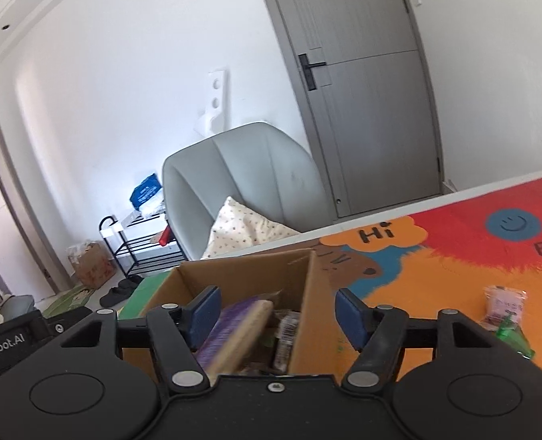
Q: Tell me the distance from the viewpoint to point (262, 217).
A) 29 cm
B) 51 cm
C) 88 cm
D) 153 cm
A: C) 88 cm
Q: Along the viewing direction, how far away is the pink snack packet at (504, 306)?
A) 20 cm
B) 10 cm
A: A) 20 cm
Q: depth of the purple biscuit pack at (236, 331)
A) 24 cm
B) 47 cm
A: A) 24 cm
Q: Find the depth of point (182, 33).
A) 20 cm
B) 78 cm
C) 153 cm
D) 40 cm
A: C) 153 cm
Q: Is point (251, 47) less than 350 cm away from where the picture was taken?
A) Yes
B) No
A: A) Yes
